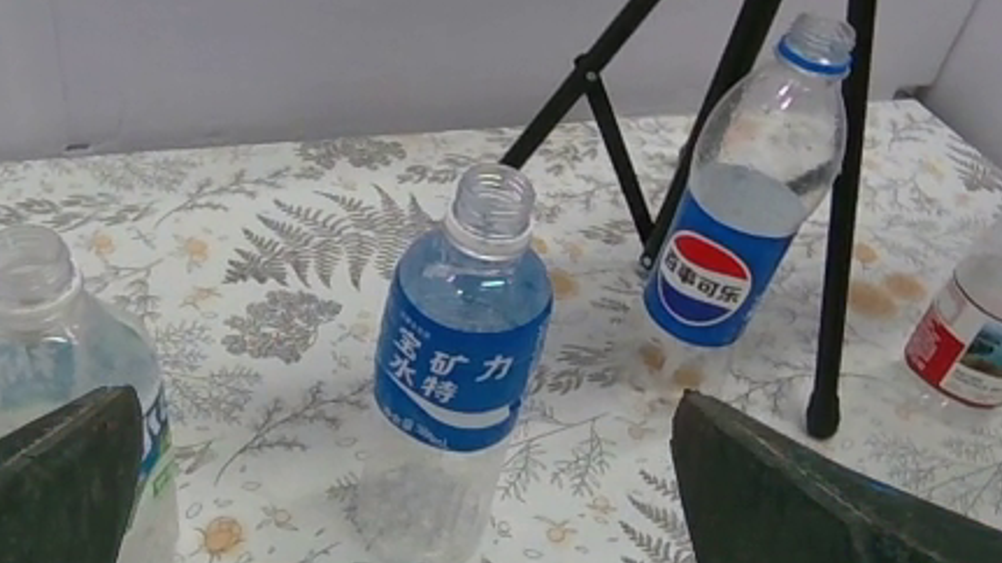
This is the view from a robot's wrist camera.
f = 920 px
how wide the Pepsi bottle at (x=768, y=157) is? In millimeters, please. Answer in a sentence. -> A gripper closing on the Pepsi bottle at (x=768, y=157) needs an opening of about 57 millimeters.
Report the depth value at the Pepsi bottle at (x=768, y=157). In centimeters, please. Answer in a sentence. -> The estimated depth of the Pepsi bottle at (x=768, y=157) from the camera is 40.3 centimeters.
